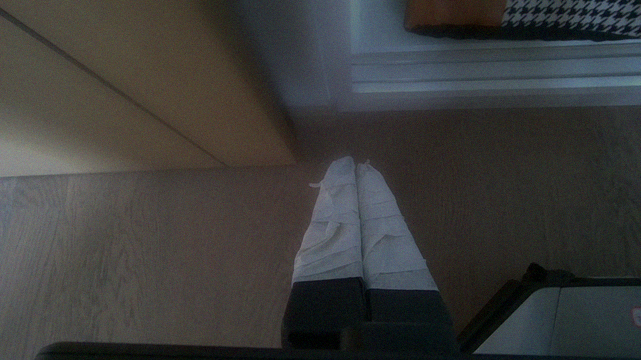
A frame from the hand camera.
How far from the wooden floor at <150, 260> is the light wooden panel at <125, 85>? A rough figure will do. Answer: 18 in.
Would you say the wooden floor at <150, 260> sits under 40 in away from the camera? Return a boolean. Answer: True
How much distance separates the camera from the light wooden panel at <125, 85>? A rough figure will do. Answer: 15 in.
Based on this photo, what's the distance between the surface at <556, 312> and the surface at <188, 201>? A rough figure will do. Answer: 27 in.
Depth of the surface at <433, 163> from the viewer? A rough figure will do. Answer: 27 in.
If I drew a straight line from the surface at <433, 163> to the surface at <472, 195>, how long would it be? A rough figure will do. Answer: 4 in.
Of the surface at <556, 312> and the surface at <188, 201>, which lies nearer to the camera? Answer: The surface at <556, 312>.
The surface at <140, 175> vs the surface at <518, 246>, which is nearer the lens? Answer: The surface at <518, 246>.
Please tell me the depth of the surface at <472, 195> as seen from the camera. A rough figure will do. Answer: 26 in.
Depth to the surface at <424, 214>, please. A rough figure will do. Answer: 26 in.
